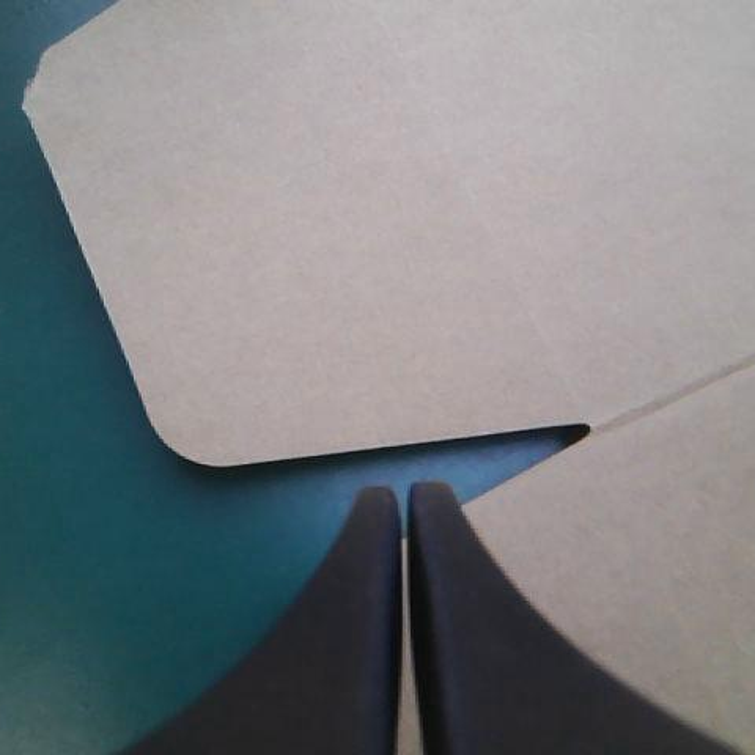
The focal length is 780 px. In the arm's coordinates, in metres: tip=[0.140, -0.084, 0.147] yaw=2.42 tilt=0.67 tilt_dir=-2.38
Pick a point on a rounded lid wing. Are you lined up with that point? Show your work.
Rounded lid wing: at (419, 238)
Where the gripper would land if lowered straight down: (384, 558)
Offset right in the picture ~ 0.012 m
Offset up in the picture ~ 0.086 m
Picture right, in the arm's axes = (cos(yaw), sin(yaw)) = (cos(2.42), sin(2.42)) = (-0.751, 0.661)
Picture up, in the arm's axes = (-sin(yaw), cos(yaw)) = (-0.661, -0.751)
Move = offset right * picture right + offset up * picture up = 0.012 * (-0.751, 0.661) + 0.086 * (-0.661, -0.751) = (-0.066, -0.057) m
New position = tip + move = (0.140, -0.084) + (-0.066, -0.057) = (0.074, -0.141) m
Distance to move = sqrt((-0.066)**2 + (-0.057)**2) = 0.087 m
Lined up (within 0.02 m)? 0.087 >= 0.02, so no
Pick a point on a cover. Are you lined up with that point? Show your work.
Cover: at (324, 252)
Where the gripper would land if lowered straight down: (384, 558)
Offset right in the picture ~ -0.015 m
Offset up in the picture ~ 0.083 m
Picture right, in the arm's axes = (cos(yaw), sin(yaw)) = (cos(2.42), sin(2.42)) = (-0.751, 0.661)
Picture up, in the arm's axes = (-sin(yaw), cos(yaw)) = (-0.661, -0.751)
Move = offset right * picture right + offset up * picture up = -0.015 * (-0.751, 0.661) + 0.083 * (-0.661, -0.751) = (-0.044, -0.072) m
New position = tip + move = (0.140, -0.084) + (-0.044, -0.072) = (0.096, -0.156) m
Distance to move = sqrt((-0.044)**2 + (-0.072)**2) = 0.084 m
Lined up (within 0.02 m)? 0.084 >= 0.02, so no
